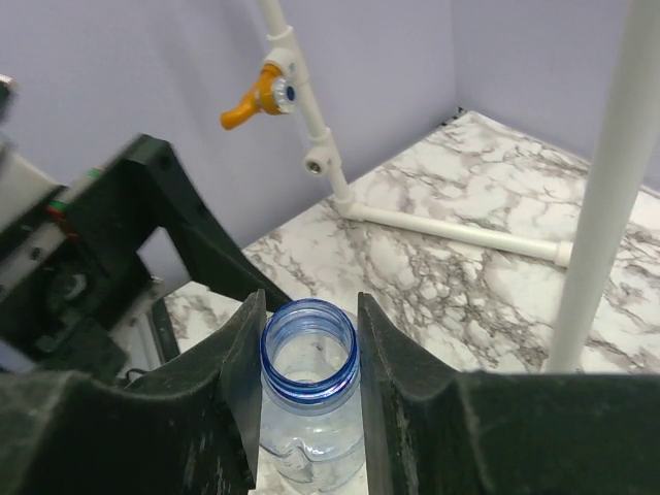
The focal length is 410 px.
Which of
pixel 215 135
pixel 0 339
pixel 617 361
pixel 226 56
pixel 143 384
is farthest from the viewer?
pixel 215 135

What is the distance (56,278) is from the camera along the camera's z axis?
7.16 inches

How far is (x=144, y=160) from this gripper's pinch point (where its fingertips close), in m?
0.113

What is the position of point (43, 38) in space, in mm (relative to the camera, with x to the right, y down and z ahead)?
(-340, -249, 469)

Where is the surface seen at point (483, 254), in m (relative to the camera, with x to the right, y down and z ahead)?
(0.220, 0.005, 0.593)

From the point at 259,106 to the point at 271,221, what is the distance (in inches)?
14.08

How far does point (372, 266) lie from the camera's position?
2.086 ft

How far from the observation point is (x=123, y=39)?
0.506 m

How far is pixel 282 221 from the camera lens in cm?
79.7

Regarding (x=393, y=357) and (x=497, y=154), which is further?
(x=497, y=154)

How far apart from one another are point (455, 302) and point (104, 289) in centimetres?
45.4

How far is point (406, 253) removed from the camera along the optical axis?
2.080 ft

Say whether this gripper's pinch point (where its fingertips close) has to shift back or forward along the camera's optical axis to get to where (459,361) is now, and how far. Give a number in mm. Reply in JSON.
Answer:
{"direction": "back", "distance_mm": 66}

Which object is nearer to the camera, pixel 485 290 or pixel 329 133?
pixel 485 290

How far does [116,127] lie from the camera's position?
1.827 feet

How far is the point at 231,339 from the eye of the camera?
111mm

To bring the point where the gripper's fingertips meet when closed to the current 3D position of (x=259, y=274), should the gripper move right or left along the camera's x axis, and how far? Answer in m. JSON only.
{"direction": "left", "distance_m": 0.036}

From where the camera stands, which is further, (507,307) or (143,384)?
(507,307)

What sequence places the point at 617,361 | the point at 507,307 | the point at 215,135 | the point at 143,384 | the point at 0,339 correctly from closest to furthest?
the point at 143,384 < the point at 0,339 < the point at 617,361 < the point at 507,307 < the point at 215,135

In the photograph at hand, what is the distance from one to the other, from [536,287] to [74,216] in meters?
0.532

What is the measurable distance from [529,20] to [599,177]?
526 mm

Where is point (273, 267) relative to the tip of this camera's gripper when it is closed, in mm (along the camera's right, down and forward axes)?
(-96, 10, 545)

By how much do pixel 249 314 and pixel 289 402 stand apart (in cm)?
3.8

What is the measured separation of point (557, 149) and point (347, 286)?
43.5 cm

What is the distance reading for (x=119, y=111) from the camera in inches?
21.59

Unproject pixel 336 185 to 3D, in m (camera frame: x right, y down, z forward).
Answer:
(0.006, -0.105, 0.653)

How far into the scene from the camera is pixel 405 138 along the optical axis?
33.13 inches
